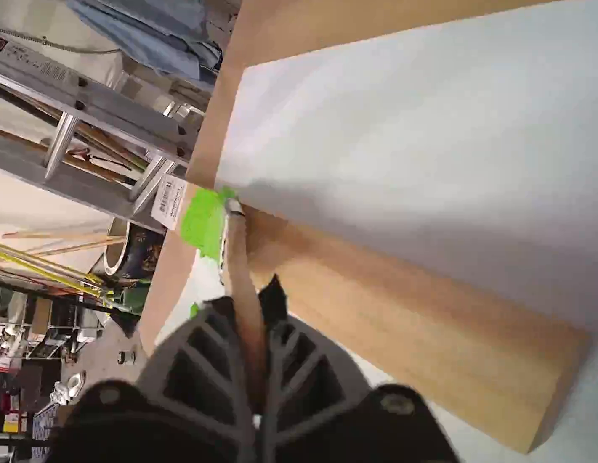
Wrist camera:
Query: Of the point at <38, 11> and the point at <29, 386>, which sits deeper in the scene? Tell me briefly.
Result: It would be the point at <29, 386>.
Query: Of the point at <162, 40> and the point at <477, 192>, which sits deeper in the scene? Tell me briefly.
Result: It would be the point at <162, 40>.
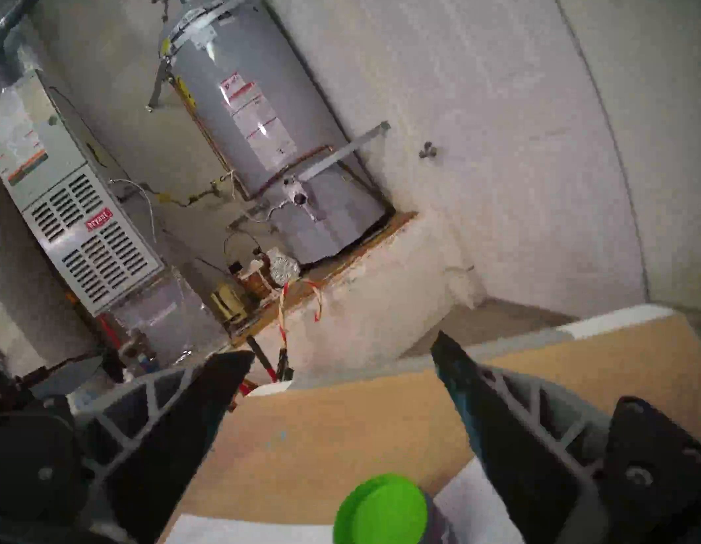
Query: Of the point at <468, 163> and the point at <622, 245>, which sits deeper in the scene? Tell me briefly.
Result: It would be the point at <468, 163>.
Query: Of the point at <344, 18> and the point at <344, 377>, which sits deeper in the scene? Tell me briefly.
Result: It would be the point at <344, 18>.
